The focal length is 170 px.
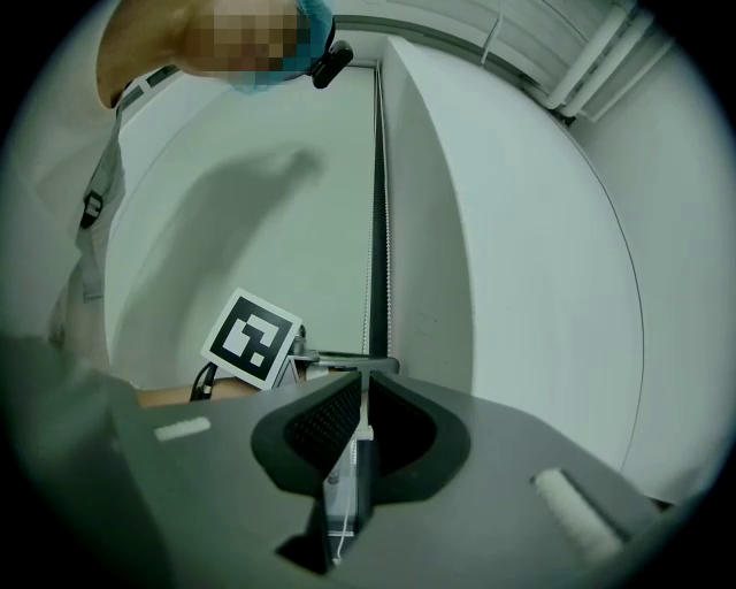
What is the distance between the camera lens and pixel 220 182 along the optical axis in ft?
0.885

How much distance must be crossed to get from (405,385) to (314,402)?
0.047m

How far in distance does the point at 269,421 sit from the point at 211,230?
0.363 meters

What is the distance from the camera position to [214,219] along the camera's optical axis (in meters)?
0.254

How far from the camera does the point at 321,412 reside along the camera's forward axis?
0.221 ft

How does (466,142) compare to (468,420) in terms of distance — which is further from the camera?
(466,142)

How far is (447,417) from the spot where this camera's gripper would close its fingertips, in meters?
0.063

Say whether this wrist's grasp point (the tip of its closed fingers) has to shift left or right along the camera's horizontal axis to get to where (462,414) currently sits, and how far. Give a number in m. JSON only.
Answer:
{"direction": "right", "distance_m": 0.045}

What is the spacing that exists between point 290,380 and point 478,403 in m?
0.133

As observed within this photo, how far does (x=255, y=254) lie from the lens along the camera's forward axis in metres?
0.260

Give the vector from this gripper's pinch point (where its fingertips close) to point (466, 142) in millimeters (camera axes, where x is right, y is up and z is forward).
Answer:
(97, 190, 12)

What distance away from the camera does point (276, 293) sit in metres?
0.256

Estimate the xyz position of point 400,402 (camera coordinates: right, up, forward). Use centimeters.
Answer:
(1.6, -5.4, 7.6)

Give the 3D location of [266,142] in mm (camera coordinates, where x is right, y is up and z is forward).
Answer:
(-251, 365, 311)

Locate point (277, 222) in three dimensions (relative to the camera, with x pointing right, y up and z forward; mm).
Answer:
(-162, 122, 277)

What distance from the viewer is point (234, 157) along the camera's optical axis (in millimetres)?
288

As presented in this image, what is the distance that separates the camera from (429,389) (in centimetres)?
8.1

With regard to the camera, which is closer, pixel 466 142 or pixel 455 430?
pixel 455 430

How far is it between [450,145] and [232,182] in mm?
403

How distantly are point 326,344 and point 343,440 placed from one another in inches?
7.32

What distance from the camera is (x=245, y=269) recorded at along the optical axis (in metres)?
0.252

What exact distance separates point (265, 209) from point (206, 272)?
0.153m

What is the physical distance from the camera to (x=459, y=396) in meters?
0.073
